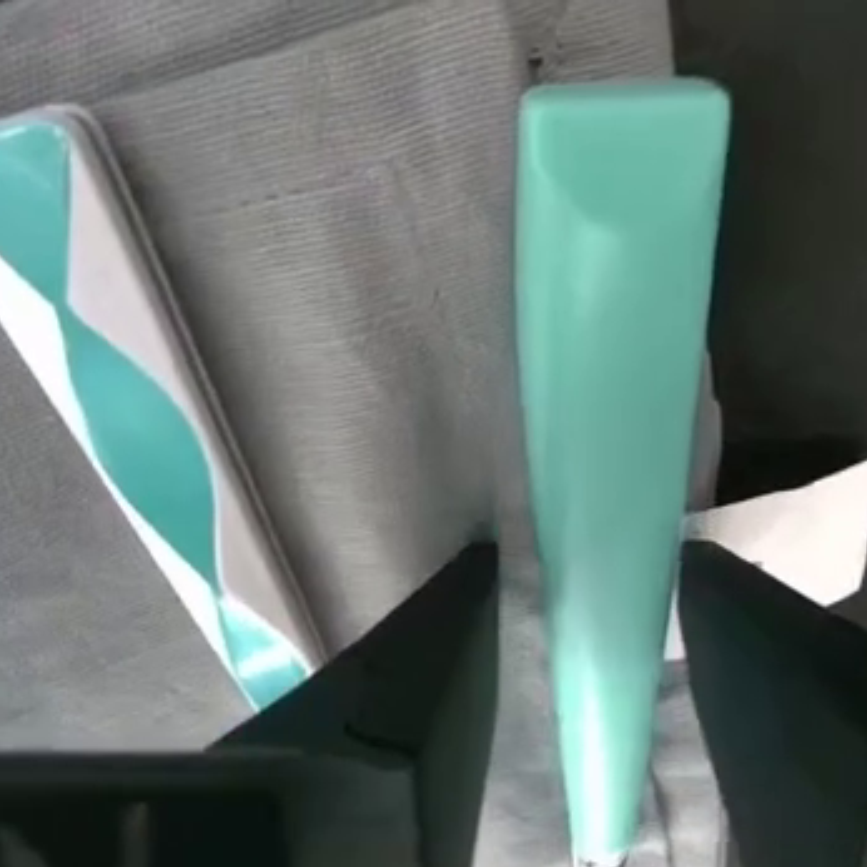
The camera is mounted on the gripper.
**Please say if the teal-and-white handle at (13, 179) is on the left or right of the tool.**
left

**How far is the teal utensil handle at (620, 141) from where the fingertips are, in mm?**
58

